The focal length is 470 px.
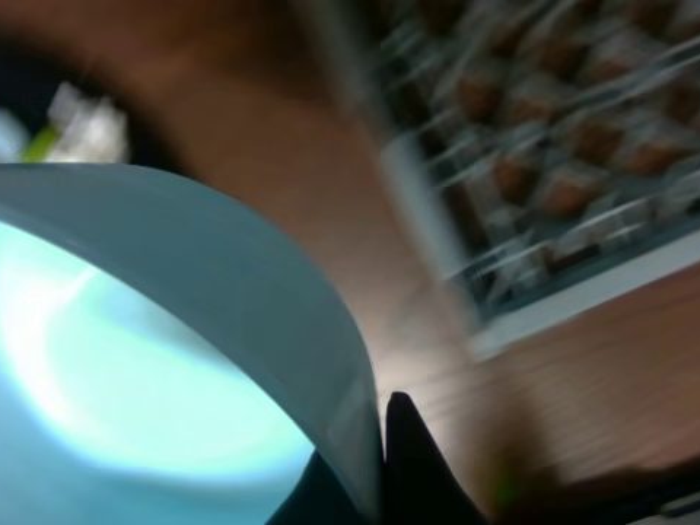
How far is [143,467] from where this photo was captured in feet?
0.437

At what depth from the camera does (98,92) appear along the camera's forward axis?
312 millimetres

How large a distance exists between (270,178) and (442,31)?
140 mm

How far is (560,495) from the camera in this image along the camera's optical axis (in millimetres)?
337

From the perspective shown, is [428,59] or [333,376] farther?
[428,59]

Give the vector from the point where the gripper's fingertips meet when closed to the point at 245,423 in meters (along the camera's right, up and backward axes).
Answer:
(-0.033, -0.009, -0.033)

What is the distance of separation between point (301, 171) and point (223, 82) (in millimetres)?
74

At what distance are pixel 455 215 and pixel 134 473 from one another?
22.7cm

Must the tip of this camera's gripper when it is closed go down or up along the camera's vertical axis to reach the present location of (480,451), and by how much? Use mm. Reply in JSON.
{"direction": "down", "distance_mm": 102}

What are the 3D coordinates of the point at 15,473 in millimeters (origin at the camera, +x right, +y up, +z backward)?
(-84, -53, -122)

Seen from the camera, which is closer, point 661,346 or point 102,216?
point 102,216

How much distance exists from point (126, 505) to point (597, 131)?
0.298 metres

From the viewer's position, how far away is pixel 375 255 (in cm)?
31.7

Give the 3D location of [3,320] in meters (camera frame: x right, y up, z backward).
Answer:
(-0.085, -0.014, -0.121)

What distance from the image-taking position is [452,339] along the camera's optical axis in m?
0.323

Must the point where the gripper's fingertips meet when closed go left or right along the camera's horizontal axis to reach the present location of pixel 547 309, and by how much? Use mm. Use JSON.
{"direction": "right", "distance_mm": 115}

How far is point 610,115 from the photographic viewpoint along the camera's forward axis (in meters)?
0.278

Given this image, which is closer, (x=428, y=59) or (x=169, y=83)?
(x=428, y=59)

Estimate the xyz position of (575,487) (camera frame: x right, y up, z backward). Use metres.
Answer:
(0.165, -0.165, -0.335)

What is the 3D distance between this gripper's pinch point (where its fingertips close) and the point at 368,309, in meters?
0.230

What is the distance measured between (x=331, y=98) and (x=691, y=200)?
9.08 inches

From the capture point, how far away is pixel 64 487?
0.127m

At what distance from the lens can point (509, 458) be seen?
336 mm

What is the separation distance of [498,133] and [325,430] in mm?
257

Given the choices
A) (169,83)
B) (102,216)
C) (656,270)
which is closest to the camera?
(102,216)

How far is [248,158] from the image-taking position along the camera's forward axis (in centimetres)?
31.2

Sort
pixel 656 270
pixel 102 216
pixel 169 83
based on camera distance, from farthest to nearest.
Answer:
pixel 169 83, pixel 656 270, pixel 102 216
